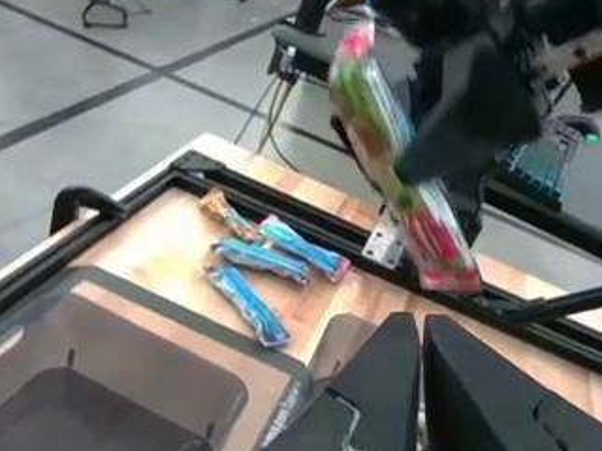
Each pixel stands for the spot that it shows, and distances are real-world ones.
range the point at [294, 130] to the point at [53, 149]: 1.20 metres.
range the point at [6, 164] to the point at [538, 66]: 2.29 metres.
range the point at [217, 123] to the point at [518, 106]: 2.78 metres.
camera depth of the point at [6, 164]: 2.27 metres.
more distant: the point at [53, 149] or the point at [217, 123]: The point at [217, 123].
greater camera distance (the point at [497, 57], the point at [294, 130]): The point at [294, 130].
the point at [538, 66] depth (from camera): 0.28 metres.
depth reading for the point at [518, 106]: 0.29 metres.
